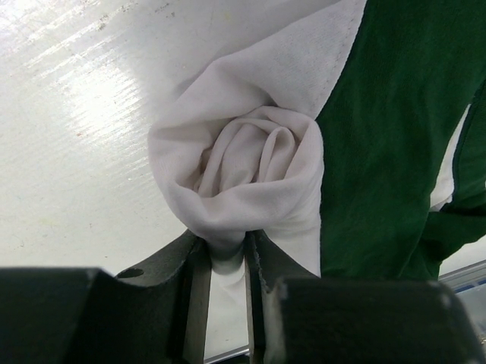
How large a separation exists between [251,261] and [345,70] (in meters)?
0.083

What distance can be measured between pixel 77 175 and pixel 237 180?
7.7 centimetres

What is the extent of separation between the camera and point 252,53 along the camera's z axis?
0.348 ft

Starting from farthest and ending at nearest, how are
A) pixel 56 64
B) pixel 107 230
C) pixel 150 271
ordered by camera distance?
pixel 107 230 → pixel 56 64 → pixel 150 271

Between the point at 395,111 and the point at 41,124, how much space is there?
0.154m

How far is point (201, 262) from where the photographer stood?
0.108 metres

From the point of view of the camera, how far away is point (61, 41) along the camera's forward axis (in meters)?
0.098

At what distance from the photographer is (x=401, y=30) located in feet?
0.363

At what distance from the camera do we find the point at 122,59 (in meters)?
0.106

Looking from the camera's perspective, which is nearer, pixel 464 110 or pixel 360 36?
pixel 360 36

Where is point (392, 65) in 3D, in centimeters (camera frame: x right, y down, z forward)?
(6.2, -4.9, 12.1)

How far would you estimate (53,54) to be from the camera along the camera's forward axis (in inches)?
3.95

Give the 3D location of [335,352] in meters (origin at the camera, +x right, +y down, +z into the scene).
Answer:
(0.009, 0.017, 0.029)

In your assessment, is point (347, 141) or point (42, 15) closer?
point (42, 15)

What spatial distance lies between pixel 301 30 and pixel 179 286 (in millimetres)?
92

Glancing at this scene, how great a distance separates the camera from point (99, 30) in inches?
3.86

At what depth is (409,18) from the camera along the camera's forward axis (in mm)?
108
